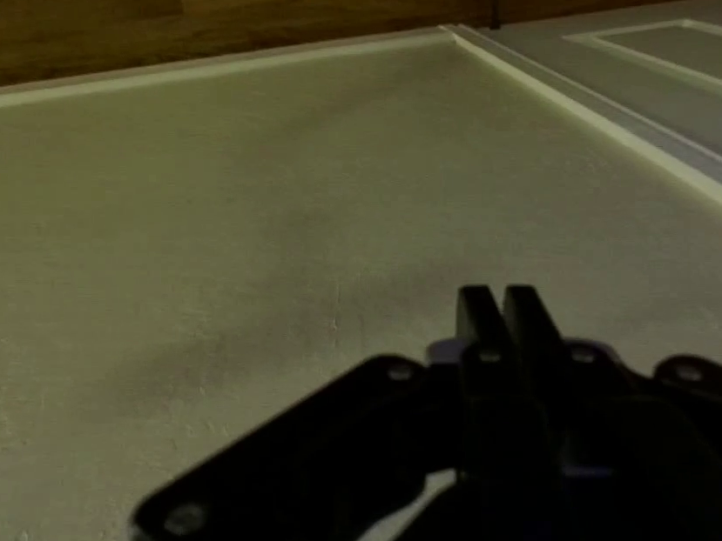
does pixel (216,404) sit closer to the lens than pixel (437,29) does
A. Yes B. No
A
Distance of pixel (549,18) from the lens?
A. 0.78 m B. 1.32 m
B
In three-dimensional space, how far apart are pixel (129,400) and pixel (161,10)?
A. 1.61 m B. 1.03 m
B
